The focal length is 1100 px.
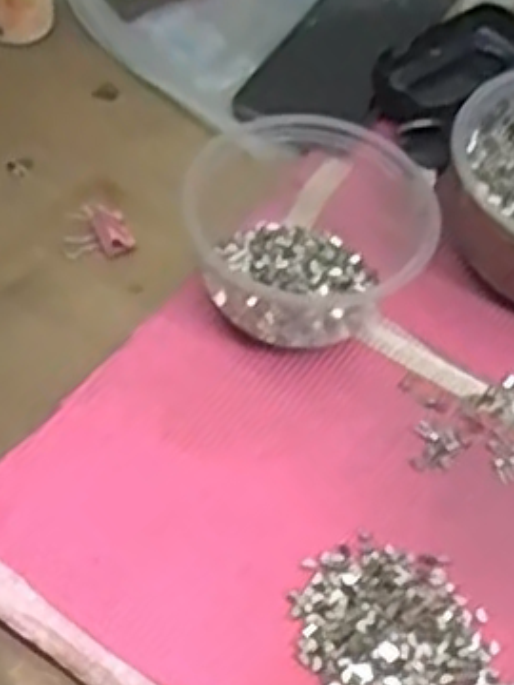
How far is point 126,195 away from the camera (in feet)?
1.97

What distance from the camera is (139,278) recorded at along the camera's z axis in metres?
0.58

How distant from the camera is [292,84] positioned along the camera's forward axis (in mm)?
692

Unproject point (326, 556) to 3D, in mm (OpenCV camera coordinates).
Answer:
(30, 92, 469)

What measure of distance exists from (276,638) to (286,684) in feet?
0.06

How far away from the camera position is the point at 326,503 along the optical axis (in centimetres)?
48.8

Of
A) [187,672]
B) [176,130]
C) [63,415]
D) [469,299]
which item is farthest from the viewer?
[176,130]

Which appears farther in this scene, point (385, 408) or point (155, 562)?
point (385, 408)

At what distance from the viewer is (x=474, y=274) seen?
57.1cm

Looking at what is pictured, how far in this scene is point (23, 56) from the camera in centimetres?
67.0

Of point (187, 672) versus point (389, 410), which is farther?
point (389, 410)

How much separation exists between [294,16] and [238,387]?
0.971ft

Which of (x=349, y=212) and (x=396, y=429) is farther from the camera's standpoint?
(x=349, y=212)

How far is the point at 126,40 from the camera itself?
0.68 metres

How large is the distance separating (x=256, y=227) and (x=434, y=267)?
9.2cm

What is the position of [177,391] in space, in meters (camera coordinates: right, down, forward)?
(-0.037, 0.023, 0.511)

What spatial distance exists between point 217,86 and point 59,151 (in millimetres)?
102

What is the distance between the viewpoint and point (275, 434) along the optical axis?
505mm

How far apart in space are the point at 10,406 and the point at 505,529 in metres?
0.23

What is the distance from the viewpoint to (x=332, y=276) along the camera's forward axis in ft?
1.83

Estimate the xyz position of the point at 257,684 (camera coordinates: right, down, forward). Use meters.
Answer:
(0.001, 0.138, 0.434)

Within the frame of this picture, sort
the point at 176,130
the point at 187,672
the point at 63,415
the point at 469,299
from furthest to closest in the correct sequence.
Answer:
the point at 176,130 > the point at 469,299 > the point at 63,415 > the point at 187,672

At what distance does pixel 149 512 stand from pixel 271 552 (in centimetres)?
5.6
